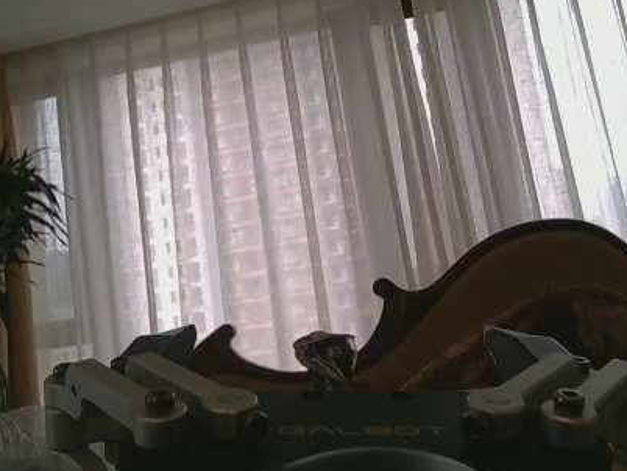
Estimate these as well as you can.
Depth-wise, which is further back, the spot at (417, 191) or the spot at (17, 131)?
the spot at (17, 131)
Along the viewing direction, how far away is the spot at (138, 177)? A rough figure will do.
2.8 metres
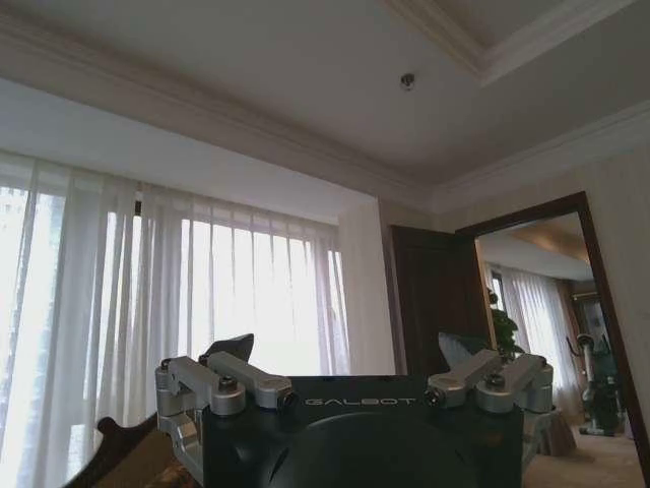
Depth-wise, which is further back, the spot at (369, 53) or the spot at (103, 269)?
the spot at (103, 269)
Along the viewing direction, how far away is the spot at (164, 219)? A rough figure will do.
2.7 metres
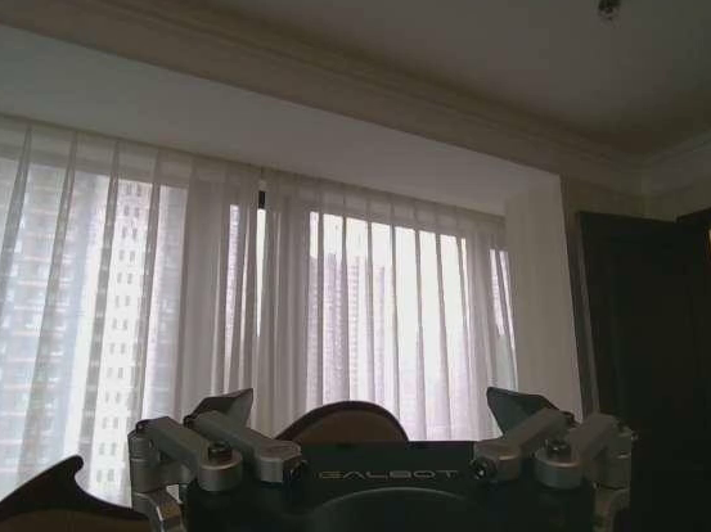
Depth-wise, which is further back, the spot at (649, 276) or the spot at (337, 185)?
the spot at (337, 185)
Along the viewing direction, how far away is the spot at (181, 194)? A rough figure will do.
2.6 metres
